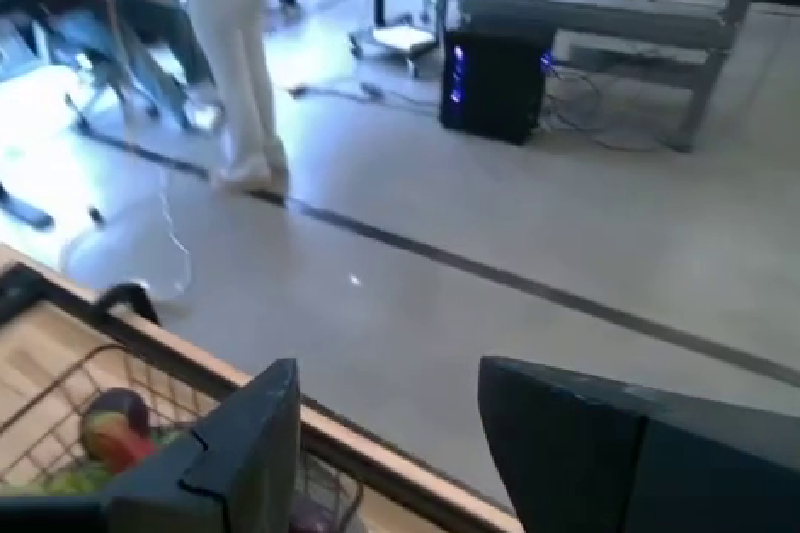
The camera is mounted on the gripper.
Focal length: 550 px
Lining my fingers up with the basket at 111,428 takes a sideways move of 19.2 cm to the left.
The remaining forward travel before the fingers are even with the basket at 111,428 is 26.7 cm.
